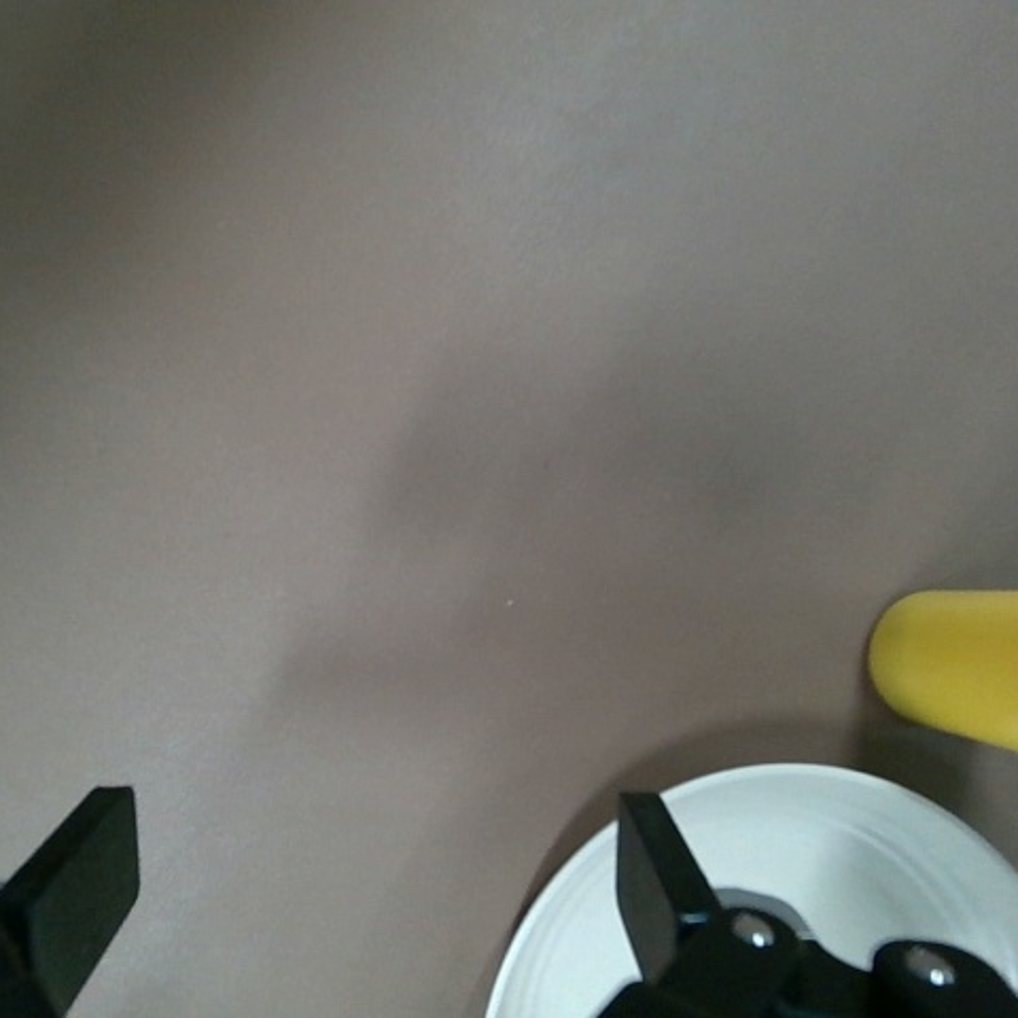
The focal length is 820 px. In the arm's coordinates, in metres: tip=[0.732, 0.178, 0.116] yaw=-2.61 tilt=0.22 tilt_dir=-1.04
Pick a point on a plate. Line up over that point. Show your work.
Plate: pixel (874, 864)
Going straight down, the gripper lands at: (406, 721)
Gap right in the image ≈ 0.158 m
Gap up in the image ≈ -0.050 m
Image right, in the arm's axes = (cos(yaw), sin(yaw)) = (cos(-2.61), sin(-2.61)) = (-0.862, -0.507)
Image up, in the arm's axes = (-sin(yaw), cos(yaw)) = (0.507, -0.862)
Move = gap right * image right + gap up * image up = 0.158 * (-0.862, -0.507) + (-0.050) * (0.507, -0.862) = (-0.162, -0.037) m
Goal = tip + move = (0.732, 0.178) + (-0.162, -0.037) = (0.570, 0.141) m
Length of the move = sqrt((-0.162)^2 + (-0.037)^2) = 0.166 m
Lined up to begin with (within 0.02 m)? 0.166 >= 0.02, so no
